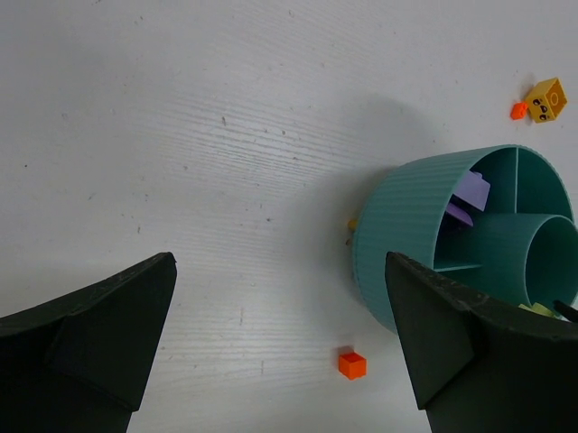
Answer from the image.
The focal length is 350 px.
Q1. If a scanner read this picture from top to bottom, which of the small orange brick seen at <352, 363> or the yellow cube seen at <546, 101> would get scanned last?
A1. the small orange brick

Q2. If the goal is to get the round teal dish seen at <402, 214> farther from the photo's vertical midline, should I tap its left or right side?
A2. left

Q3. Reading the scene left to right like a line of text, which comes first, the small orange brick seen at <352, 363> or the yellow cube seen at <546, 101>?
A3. the small orange brick

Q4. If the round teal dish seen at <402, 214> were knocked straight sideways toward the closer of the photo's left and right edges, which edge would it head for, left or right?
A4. right

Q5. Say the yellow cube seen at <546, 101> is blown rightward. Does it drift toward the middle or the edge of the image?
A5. the edge

